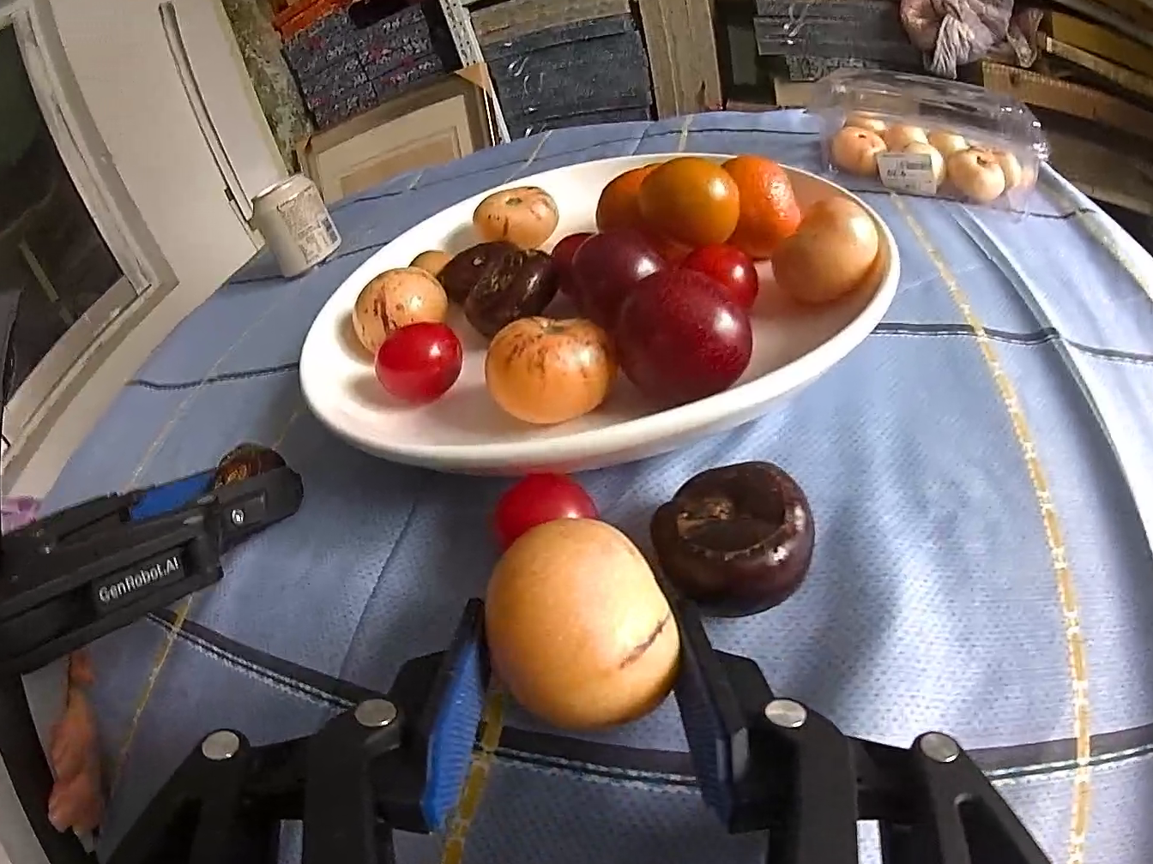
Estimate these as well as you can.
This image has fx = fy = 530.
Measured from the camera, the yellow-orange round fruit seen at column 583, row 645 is 0.094m away.
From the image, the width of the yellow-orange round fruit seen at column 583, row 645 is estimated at 0.037m.
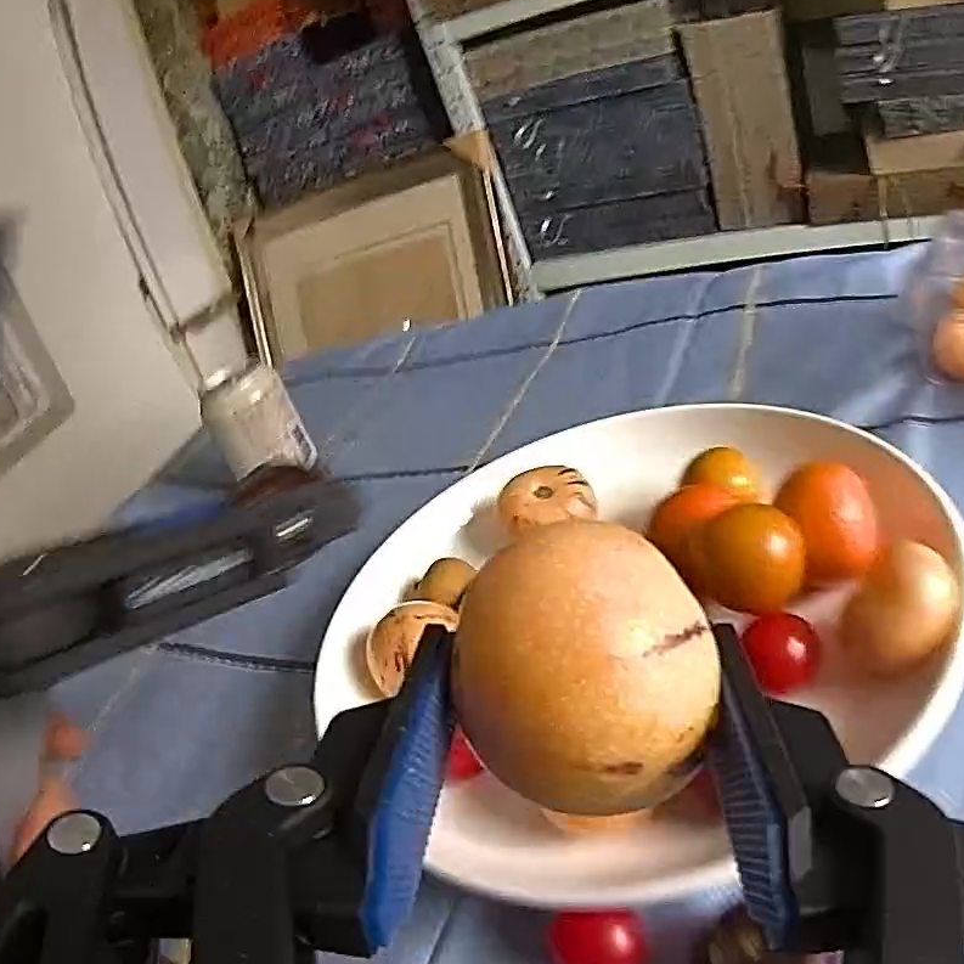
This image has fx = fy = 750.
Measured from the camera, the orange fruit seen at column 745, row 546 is 0.245m away.
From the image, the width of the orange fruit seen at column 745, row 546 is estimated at 0.038m.
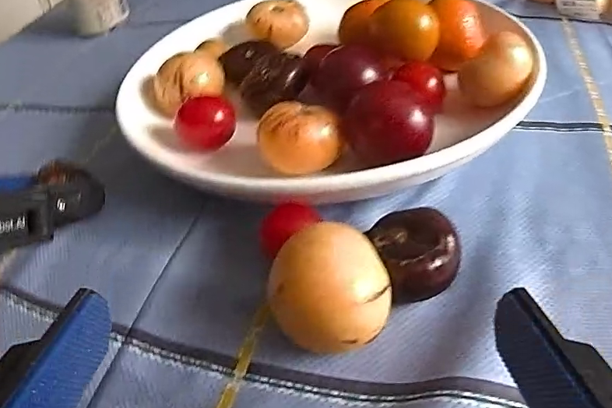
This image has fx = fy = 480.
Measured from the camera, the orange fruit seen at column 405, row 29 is 0.249m away.
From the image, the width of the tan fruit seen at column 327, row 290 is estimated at 0.041m.
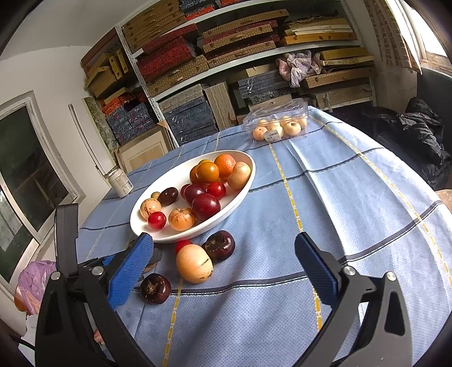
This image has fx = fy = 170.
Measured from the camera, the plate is 0.413m away.
